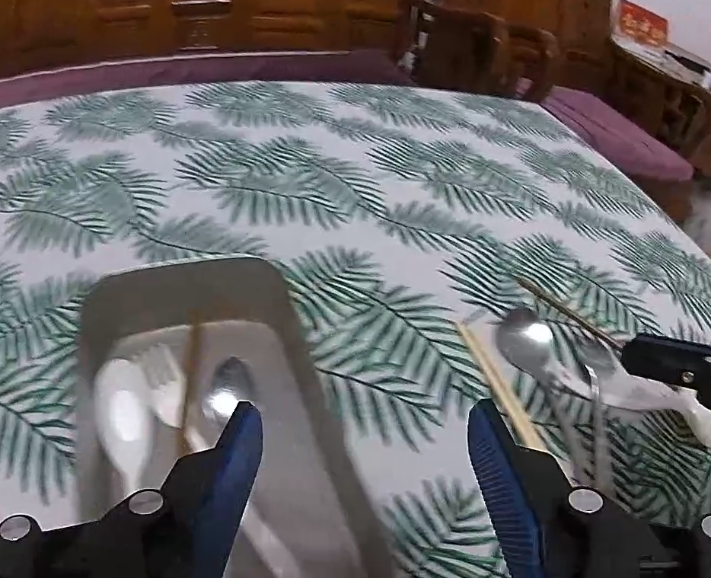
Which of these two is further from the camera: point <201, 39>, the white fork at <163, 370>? Point <201, 39>, I'd say.
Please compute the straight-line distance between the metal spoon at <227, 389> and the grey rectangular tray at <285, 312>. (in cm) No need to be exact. roughly 6 cm
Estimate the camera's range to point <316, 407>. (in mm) Depth: 257 mm.
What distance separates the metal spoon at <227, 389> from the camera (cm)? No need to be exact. Roughly 25 cm.
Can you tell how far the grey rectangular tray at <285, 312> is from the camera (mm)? Somewhere near 277 mm.
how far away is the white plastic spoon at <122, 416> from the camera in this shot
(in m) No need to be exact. The depth is 0.23 m.
